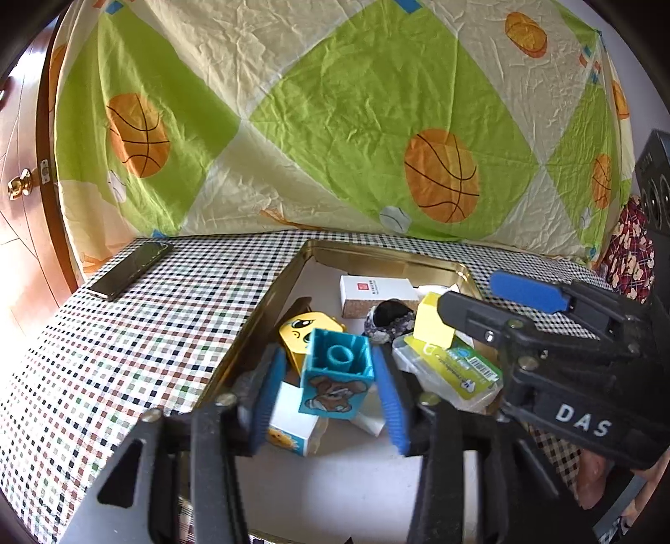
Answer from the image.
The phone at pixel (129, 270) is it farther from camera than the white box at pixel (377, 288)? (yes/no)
Yes
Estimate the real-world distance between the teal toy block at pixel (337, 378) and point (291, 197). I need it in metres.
Around 0.358 m.
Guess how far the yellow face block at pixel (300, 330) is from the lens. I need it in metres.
Depth: 0.181 m.
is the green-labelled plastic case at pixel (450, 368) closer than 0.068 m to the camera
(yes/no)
No
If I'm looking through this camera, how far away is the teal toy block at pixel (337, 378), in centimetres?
Around 10.0 cm.
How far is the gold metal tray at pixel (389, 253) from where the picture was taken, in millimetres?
Maybe 290 mm.
